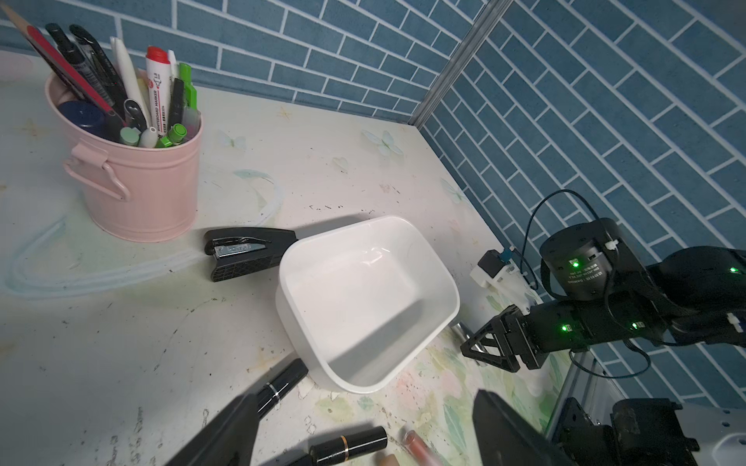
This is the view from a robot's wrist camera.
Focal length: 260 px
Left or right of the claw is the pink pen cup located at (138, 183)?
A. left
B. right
A
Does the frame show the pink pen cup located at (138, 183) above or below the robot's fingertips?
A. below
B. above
B
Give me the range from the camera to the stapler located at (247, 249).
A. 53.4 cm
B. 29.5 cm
B
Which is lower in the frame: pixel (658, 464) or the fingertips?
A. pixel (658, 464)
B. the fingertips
A
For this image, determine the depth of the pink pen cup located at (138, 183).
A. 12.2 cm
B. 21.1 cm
B
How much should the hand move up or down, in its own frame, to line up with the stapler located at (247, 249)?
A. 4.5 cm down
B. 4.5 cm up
A
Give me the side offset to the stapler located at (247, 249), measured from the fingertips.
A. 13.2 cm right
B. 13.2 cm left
B
